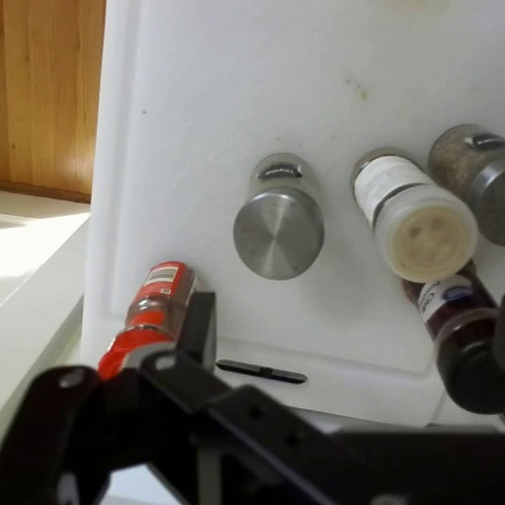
Please tell me the depth of the round grey metal cap at (278, 227) as seen from the camera. In cm, please.
25.3 centimetres

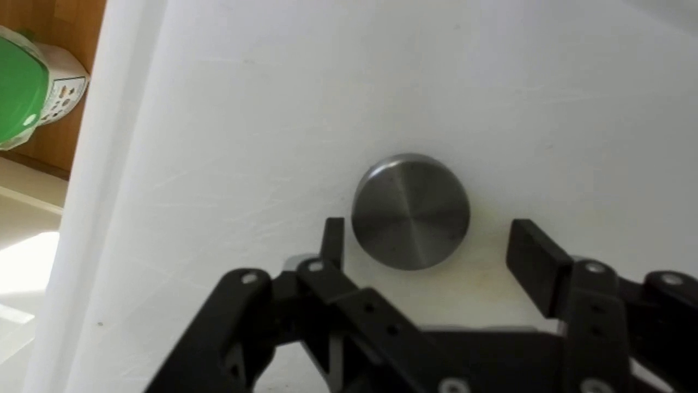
Please tell me the depth of the round grey metal cap at (410, 214) as seen from the camera. In cm, please.
15.0 centimetres

